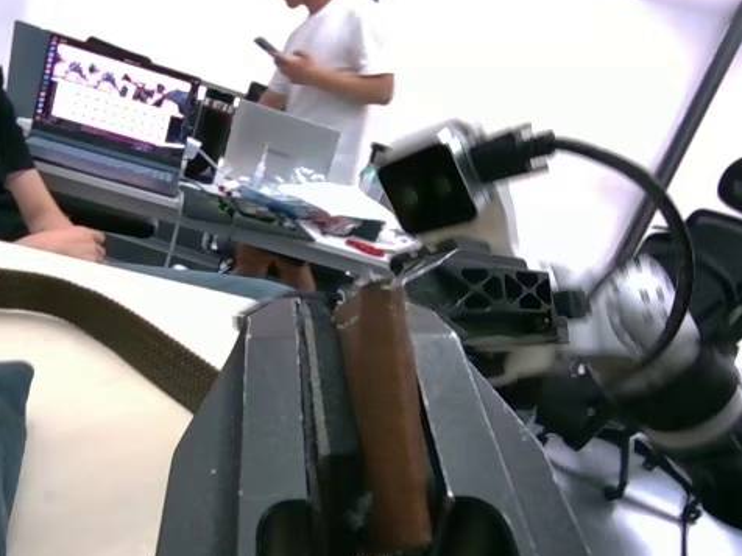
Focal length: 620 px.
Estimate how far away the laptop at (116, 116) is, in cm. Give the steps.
Actual size ≈ 33.7 cm
Edge pixels: (38, 96), (190, 135)
Size in the image = √((190 - 38)² + (135 - 96)²) = 157 px
Distance from the camera = focal length × actual size / size in the image = 620 × 33.7 / 157 = 133.1 cm
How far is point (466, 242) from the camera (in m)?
0.260
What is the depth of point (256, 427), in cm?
6.6
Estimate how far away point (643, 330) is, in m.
0.303
